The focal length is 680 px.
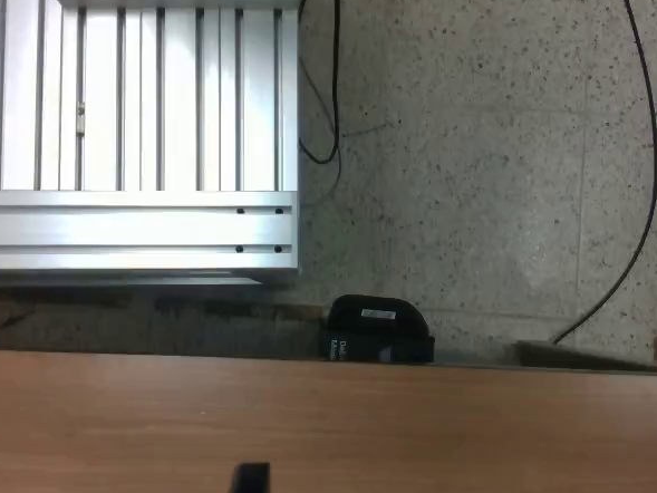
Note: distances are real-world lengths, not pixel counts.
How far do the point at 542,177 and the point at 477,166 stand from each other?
0.418 feet

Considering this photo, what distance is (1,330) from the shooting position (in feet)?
4.13

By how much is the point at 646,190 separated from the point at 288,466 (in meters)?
1.05

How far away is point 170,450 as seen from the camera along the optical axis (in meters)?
0.56

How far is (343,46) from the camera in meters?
1.31

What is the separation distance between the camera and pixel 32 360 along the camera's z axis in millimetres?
563

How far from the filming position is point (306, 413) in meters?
0.57

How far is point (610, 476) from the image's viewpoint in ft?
1.89

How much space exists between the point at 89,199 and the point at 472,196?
3.036 feet

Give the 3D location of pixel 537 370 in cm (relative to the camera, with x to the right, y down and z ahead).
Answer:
(17.7, 10.5, 58.2)

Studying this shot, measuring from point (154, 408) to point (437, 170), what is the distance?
872 mm

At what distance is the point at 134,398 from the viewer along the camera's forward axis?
0.56 meters

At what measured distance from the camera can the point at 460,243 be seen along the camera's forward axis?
1.30m

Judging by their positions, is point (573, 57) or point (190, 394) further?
point (573, 57)

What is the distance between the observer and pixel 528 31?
134.1 cm

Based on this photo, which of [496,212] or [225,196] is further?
[496,212]

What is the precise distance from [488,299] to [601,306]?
22.0 cm

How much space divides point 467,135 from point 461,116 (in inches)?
1.53

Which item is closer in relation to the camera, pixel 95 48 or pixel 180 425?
pixel 95 48

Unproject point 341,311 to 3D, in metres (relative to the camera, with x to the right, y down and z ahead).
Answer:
(0.018, 0.086, 0.892)

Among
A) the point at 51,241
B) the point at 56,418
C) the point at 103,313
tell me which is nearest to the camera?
the point at 51,241

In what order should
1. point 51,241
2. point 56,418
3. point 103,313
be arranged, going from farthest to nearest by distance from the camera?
point 103,313
point 56,418
point 51,241

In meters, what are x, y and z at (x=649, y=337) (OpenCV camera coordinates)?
(0.612, 0.173, 1.318)
